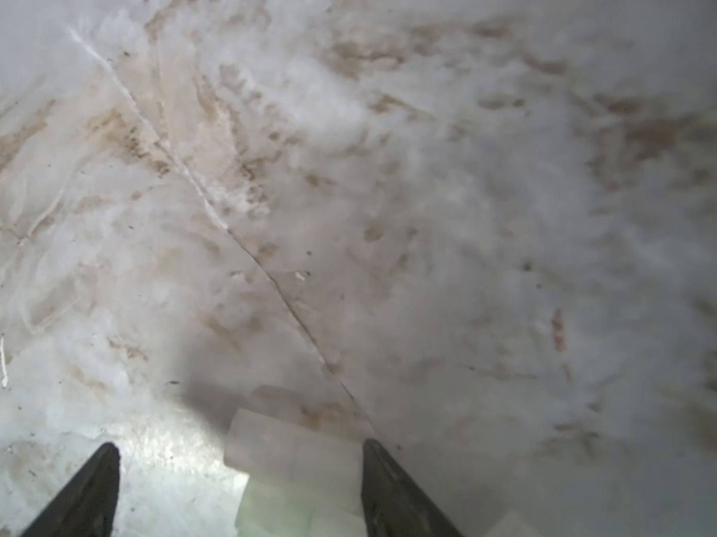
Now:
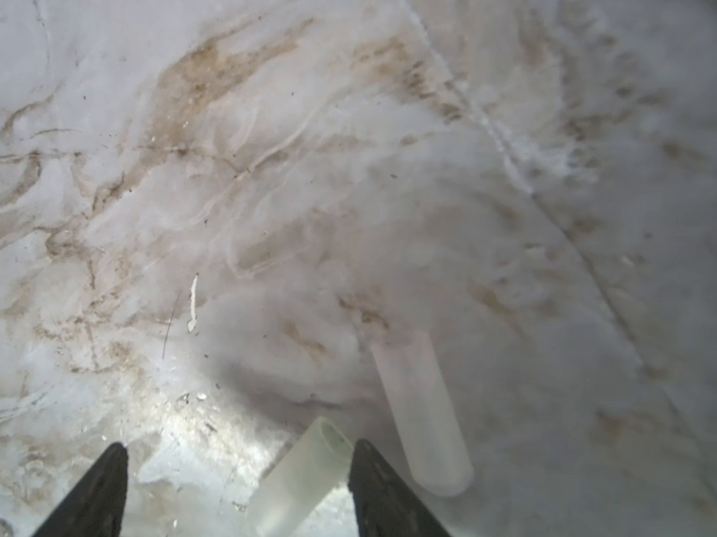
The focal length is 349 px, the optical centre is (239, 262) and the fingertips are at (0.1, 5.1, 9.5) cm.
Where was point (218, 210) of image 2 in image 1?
[10, 275]
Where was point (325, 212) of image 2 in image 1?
[87, 266]
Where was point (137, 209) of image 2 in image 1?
out of view
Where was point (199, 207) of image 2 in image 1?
out of view
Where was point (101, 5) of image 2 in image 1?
out of view
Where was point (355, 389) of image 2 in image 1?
[132, 419]
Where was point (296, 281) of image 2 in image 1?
[75, 329]
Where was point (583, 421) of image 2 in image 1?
[294, 419]
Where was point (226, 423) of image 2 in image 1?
[43, 467]
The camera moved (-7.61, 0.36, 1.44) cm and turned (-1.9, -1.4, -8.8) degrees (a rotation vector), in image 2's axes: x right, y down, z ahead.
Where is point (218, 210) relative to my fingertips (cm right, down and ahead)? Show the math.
Match in image 1: (10, 275)
Lens distortion: small
Without the rotation = (10, 275) rotated by (1.9, 1.4, 8.8) degrees = (23, 229)
Disparity in x = 23 - 218 = -195 px
Pixels from centre = 23 - 239 = -216 px
Depth = (focal length * move right - pixels from centre * move ahead) / disparity = (349 * (-7.61) - (-216) * 1.44) / (-195) = (-2655.89 - (-311.04)) / (-195) = -2344.85 / (-195) = 12.0 cm
Right of the camera = (x - centre x) * depth / focal length = (218 - 239) * 12.0 / 349 = -0.7 cm
Down from the camera = (y - centre y) * depth / focal length = (210 - 262) * 12.0 / 349 = -1.8 cm
From the fingertips = (right, down, depth) - fingertips = (-0.7, -1.8, 12.0) - (0.1, 5.1, 9.5) = (-0.8, -6.9, 2.5) cm
If I closed now, would that point be between the fingertips? no
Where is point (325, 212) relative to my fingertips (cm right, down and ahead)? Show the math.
Match in image 1: (87, 266)
Lens distortion: small
Without the rotation = (87, 266) rotated by (1.9, 1.4, 8.8) degrees = (99, 232)
Disparity in x = 99 - 325 = -226 px
Pixels from centre = 99 - 239 = -140 px
Depth = (focal length * move right - pixels from centre * move ahead) / disparity = (349 * (-7.61) - (-140) * 1.44) / (-226) = (-2655.89 - (-201.6)) / (-226) = -2454.29 / (-226) = 10.9 cm
Right of the camera: about 2.7 cm
Down from the camera: about -1.4 cm
From the fingertips = (right, down, depth) - fingertips = (2.7, -1.4, 10.9) - (0.1, 5.1, 9.5) = (2.6, -6.5, 1.4) cm
If I closed now, would that point be between the fingertips? no
